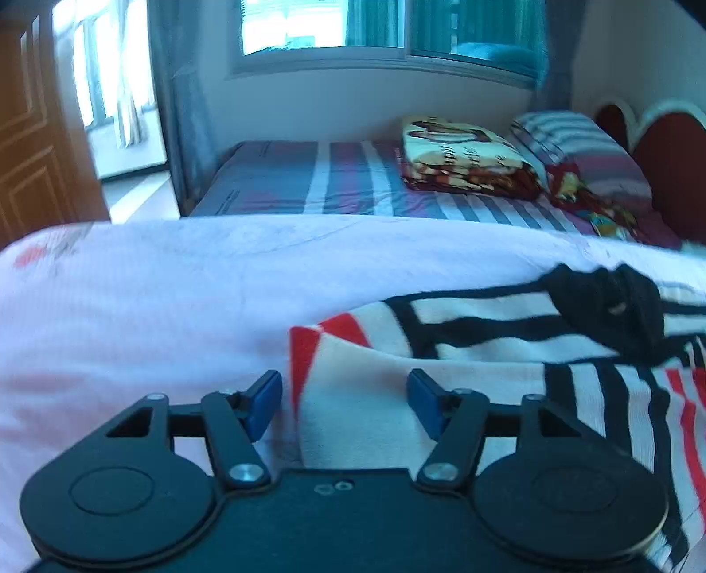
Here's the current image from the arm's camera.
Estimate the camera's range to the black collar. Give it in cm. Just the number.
19.7

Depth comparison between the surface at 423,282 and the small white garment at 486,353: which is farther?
surface at 423,282

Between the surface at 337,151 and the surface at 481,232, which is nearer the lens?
surface at 481,232

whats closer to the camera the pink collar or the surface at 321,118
No pink collar in view.

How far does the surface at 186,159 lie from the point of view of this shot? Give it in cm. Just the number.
131.8

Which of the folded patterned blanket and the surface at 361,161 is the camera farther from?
surface at 361,161

